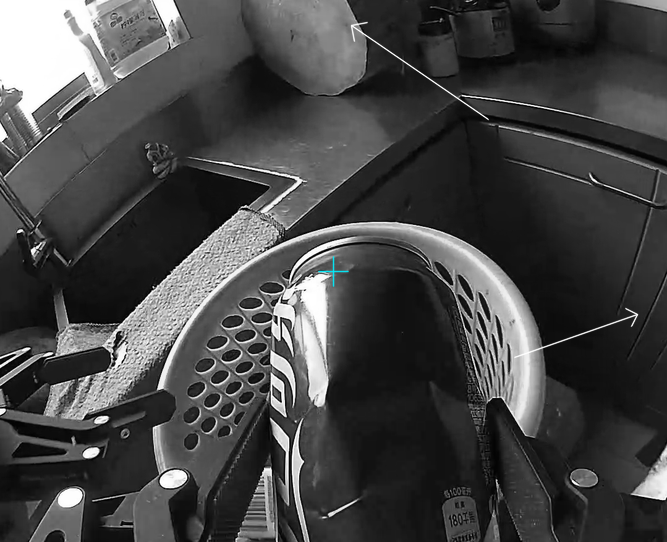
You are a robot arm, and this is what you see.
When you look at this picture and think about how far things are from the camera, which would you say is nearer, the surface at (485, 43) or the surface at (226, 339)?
The surface at (226, 339)
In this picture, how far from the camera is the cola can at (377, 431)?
83 millimeters
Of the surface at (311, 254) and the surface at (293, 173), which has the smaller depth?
The surface at (311, 254)
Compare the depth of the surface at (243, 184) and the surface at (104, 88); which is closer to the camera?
The surface at (243, 184)
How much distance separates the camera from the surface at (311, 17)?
553 millimeters
